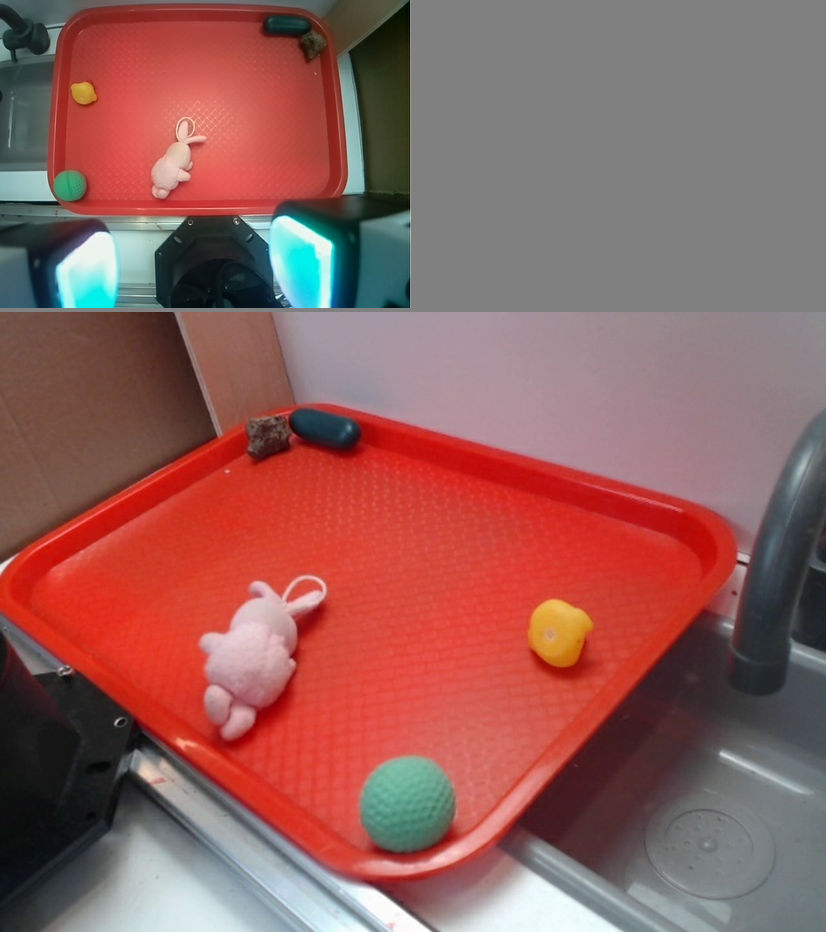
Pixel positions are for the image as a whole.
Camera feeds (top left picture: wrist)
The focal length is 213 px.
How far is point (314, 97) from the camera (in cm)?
31.5
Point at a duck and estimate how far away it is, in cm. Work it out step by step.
Position in the image: (84, 93)
Edge pixels: (72, 96), (94, 89)
Size in pixels = √((94 - 72)² + (96 - 89)²) = 23 px
True size ≈ 3.3 cm
Distance = focal length × true size / size in pixels = 213 × 3.3 / 23 = 30.6 cm
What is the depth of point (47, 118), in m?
0.314
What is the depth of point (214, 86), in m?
0.314
